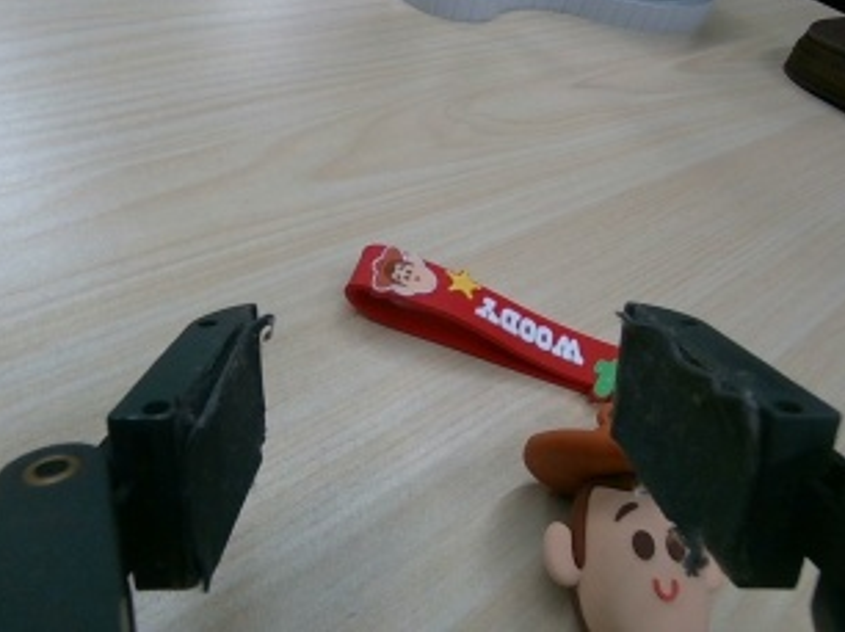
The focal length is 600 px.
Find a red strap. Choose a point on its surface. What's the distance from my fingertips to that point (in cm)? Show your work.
Where the fingertips would meet: pixel (443, 340), depth ≈ 11.4 cm
Red strap: pixel (418, 296), depth ≈ 15.3 cm
Ahead = object depth - fingertip depth = 15.3 - 11.4 = 3.9 cm
Right of the fingertips ≈ -0.3 cm
Down from the fingertips ≈ -0.9 cm
Distance = √(ahead² + right² + down²) = √(3.9² + (-0.3)² + (-0.9)²) = 4.0 cm
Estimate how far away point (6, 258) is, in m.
0.154
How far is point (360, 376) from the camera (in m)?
0.150
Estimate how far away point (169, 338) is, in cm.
14.7
